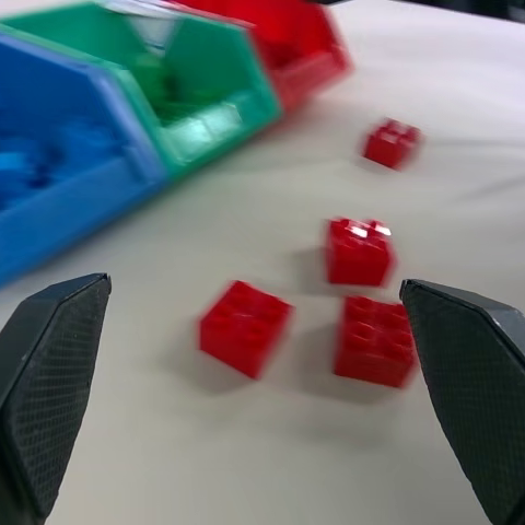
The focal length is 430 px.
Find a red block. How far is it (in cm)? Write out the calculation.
Position in the image: (242, 328)
Edges: (223, 361), (260, 291)
Apparent span = sqrt((260 - 223)^2 + (361 - 291)^2) = 79 px
Physical span: about 3.5 cm
Distance = focal length * physical span / apparent span = 430 * 3.5 / 79 = 19.1 cm
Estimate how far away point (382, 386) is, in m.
0.176
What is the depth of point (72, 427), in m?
0.077
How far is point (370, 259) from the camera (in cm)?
21.7
